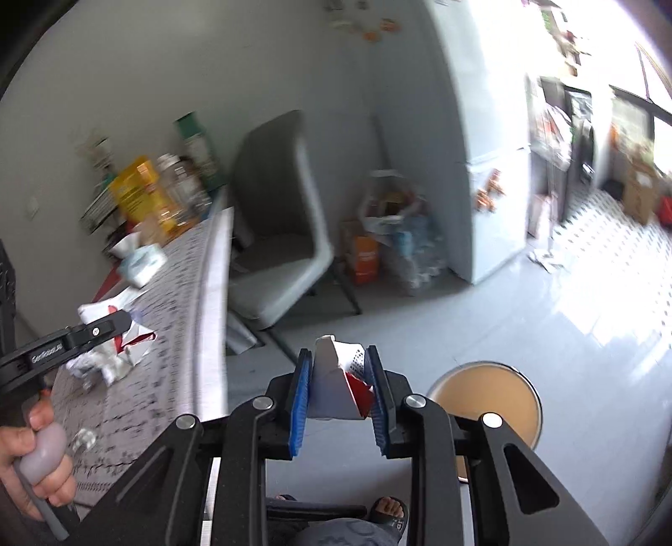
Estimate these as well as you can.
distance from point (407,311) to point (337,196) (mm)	629
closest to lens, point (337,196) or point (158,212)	point (158,212)
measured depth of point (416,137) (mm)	839
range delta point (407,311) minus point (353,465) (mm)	389
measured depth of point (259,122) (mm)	878
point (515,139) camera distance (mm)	701
